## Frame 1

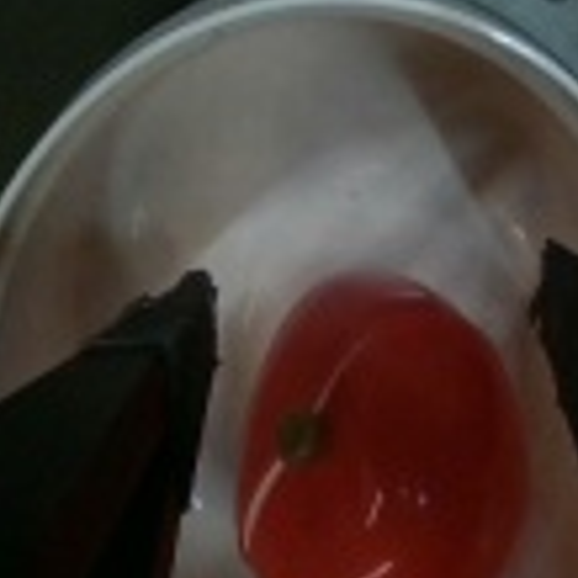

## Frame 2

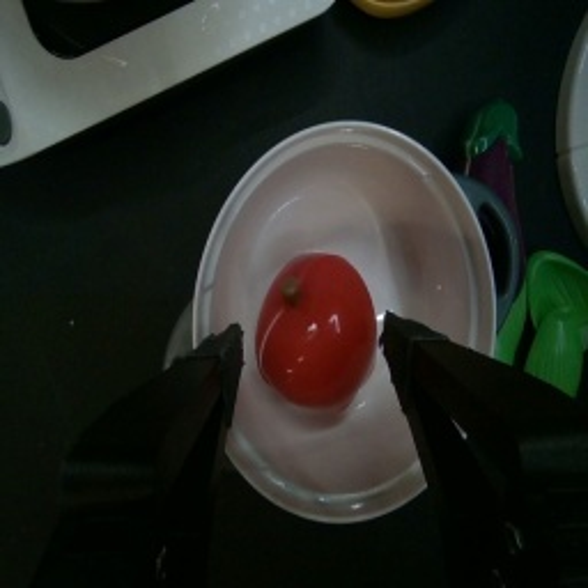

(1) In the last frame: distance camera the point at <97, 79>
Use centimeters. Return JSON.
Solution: {"estimate_cm": 12.9}
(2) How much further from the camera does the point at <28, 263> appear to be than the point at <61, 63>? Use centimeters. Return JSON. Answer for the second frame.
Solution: {"estimate_cm": 4.4}
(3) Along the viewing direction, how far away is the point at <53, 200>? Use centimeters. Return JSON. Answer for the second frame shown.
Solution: {"estimate_cm": 17.1}
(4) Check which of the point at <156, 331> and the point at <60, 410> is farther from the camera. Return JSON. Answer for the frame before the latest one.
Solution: {"estimate": "point at <156, 331>"}
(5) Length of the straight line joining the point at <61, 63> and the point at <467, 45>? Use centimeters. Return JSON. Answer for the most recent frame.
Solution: {"estimate_cm": 18.3}
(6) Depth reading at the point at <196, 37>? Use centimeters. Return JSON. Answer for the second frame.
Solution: {"estimate_cm": 13.0}
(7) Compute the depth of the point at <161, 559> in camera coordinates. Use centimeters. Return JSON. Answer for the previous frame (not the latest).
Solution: {"estimate_cm": 11.9}
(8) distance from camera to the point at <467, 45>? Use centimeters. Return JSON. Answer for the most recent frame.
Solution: {"estimate_cm": 18.2}
